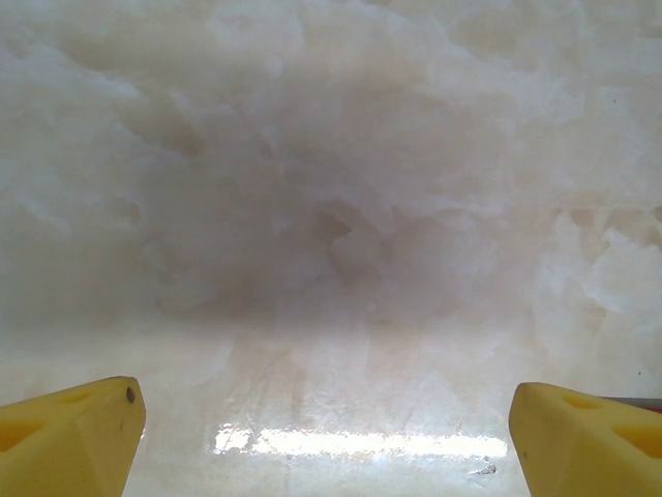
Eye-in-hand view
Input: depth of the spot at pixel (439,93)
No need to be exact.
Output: about 0.14 m
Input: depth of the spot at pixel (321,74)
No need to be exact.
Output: about 0.14 m
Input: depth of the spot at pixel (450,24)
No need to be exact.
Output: about 0.14 m
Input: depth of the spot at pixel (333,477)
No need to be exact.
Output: about 0.14 m
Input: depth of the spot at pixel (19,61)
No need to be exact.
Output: about 0.12 m
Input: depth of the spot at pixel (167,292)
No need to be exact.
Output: about 0.13 m
